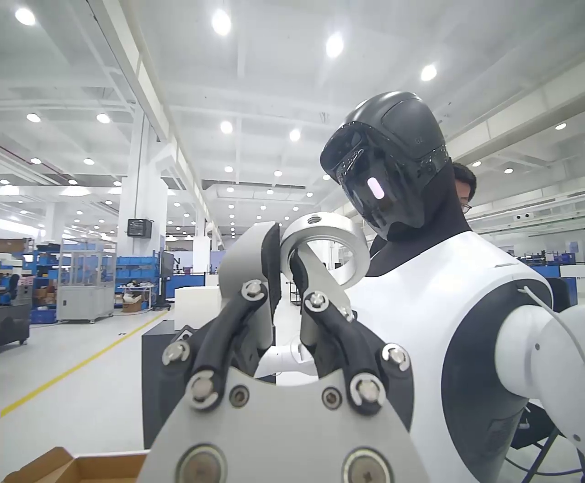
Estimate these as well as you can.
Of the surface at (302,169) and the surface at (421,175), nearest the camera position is the surface at (421,175).
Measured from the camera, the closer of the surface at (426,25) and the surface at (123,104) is the surface at (426,25).
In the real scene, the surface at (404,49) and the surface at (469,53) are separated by 121 cm, point to point.
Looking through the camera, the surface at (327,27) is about 322 cm away.
